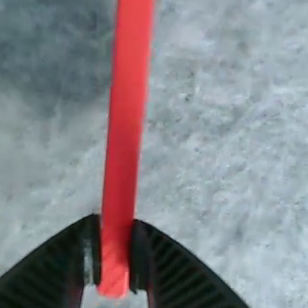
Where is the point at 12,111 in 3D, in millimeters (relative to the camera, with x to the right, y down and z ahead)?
(-55, -17, 168)

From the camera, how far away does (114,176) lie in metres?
0.119

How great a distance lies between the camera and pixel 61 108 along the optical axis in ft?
0.554

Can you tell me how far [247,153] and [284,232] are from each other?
0.039 m

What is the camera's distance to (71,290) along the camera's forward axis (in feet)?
0.324

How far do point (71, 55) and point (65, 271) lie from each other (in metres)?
0.091

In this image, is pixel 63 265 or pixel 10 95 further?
pixel 10 95

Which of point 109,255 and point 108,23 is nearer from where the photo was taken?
point 109,255

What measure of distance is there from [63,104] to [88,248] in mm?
73

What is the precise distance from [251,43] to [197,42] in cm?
2.1

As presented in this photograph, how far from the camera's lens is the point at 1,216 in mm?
180

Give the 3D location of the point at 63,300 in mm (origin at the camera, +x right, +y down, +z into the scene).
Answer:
(-19, 31, 92)

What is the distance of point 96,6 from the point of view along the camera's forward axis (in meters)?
0.159

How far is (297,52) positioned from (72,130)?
0.092 m

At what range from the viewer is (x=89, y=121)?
171 mm

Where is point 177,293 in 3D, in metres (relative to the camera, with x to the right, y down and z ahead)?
(0.005, 0.031, 0.099)

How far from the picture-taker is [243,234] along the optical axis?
0.615 feet

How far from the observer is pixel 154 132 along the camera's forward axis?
0.173 metres

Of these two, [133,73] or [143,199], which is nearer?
[133,73]

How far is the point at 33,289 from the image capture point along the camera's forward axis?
3.69 inches
